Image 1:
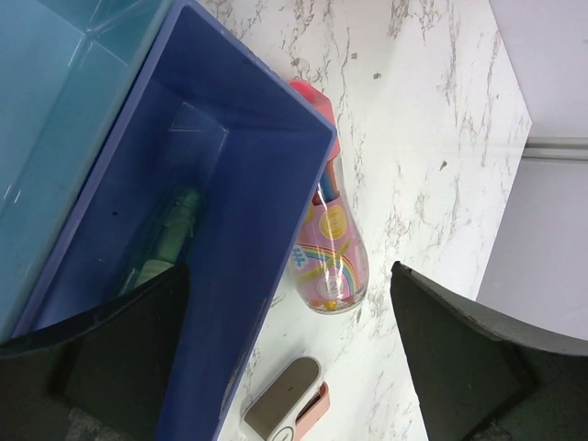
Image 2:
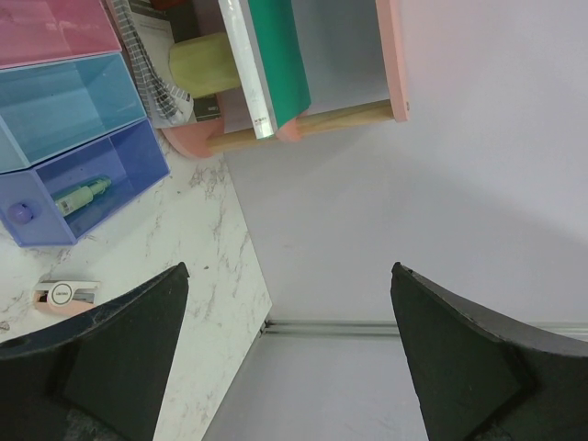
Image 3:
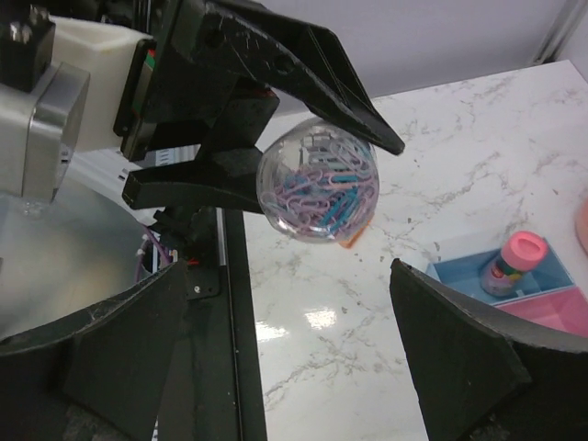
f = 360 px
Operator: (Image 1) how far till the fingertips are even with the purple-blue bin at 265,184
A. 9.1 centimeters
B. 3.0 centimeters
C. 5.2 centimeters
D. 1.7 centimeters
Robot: B.
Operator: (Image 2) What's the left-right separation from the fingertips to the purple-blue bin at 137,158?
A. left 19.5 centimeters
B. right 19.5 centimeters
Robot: A.
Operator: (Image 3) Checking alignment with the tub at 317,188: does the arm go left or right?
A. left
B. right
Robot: B.
